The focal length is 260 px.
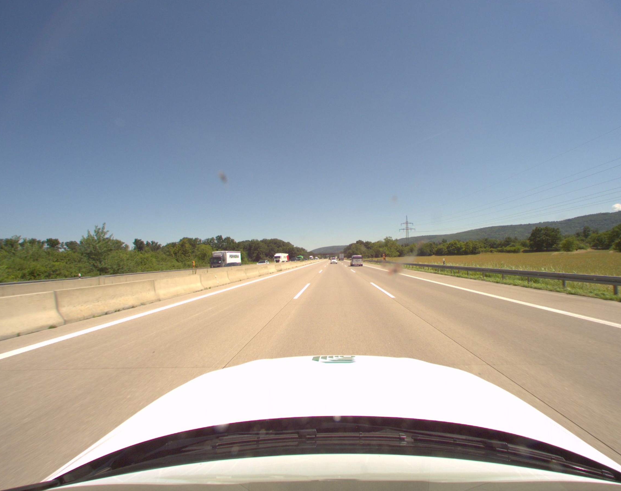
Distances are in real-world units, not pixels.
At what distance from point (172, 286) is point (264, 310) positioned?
585 cm

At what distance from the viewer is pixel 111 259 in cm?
3894

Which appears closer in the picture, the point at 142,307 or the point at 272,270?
the point at 142,307

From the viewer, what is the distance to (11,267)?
29.1 metres

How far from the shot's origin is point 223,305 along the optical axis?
9.01m

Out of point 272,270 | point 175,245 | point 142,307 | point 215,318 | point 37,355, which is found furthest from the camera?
point 175,245

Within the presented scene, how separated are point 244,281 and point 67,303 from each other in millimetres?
11012

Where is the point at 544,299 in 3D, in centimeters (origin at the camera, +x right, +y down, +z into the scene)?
(775, 178, 810)

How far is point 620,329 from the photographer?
188 inches

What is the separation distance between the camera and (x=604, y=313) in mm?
6104

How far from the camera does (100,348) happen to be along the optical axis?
15.9 ft

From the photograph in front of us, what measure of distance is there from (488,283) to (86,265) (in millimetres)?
44431

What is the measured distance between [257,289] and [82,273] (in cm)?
3381

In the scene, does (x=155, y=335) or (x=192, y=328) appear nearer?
(x=155, y=335)

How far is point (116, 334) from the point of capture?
18.8ft

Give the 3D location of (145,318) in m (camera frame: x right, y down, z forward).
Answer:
(-4.35, 1.91, 7.35)

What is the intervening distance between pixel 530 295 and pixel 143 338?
12.0m

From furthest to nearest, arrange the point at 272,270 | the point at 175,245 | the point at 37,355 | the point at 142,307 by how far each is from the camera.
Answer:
the point at 175,245, the point at 272,270, the point at 142,307, the point at 37,355

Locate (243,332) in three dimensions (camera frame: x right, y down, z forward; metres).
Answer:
(-1.36, 1.79, 5.57)

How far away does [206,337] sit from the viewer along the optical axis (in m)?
5.31

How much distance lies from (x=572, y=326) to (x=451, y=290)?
625 centimetres

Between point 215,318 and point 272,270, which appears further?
point 272,270

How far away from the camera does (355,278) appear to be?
62.4 ft
